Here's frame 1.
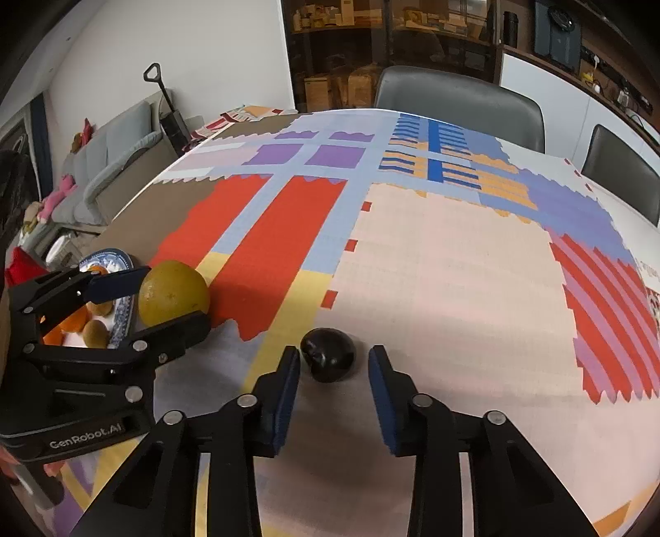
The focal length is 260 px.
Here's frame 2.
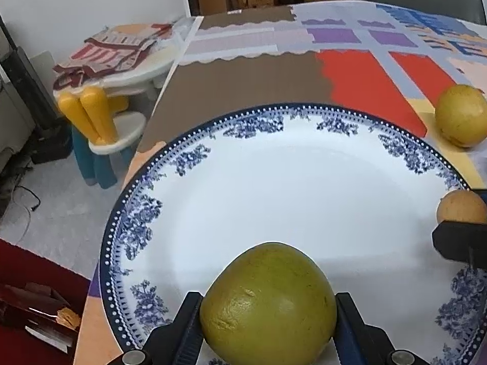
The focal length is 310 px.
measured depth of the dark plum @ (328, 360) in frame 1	11.3 cm.
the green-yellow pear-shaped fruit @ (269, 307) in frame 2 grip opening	4.2 cm.
